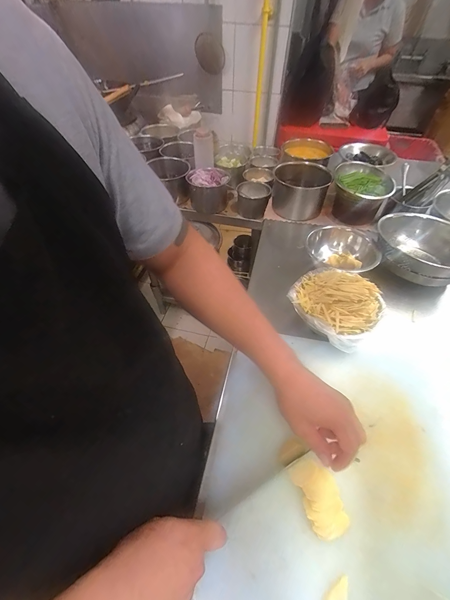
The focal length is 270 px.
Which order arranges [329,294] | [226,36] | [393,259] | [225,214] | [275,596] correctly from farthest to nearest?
[226,36], [225,214], [393,259], [329,294], [275,596]

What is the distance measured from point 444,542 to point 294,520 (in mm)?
188

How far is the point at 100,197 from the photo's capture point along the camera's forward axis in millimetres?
223

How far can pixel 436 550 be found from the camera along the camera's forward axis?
0.33 meters

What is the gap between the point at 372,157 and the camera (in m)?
0.89

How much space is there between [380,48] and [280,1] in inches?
26.87

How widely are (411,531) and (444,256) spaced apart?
608 mm

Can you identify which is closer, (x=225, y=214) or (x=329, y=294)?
(x=329, y=294)

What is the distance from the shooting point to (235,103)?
5.469 ft

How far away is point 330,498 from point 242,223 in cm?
83.9

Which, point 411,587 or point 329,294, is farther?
point 329,294

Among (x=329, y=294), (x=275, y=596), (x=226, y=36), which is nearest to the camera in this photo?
(x=275, y=596)

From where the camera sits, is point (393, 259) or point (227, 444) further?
point (393, 259)

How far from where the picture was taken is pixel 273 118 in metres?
1.70

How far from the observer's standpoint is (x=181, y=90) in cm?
169.8

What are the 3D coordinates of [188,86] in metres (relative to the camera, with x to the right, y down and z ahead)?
(-0.227, -1.331, 1.684)

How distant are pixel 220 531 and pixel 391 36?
2354mm

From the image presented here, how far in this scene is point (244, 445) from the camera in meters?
0.40

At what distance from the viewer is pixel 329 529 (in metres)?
0.34

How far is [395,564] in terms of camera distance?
325 millimetres

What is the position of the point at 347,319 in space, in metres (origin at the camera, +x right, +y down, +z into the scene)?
(0.217, 0.035, 0.479)

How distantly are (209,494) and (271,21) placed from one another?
1.98 metres

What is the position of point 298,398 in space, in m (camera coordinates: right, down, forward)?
(0.093, 0.124, 0.341)
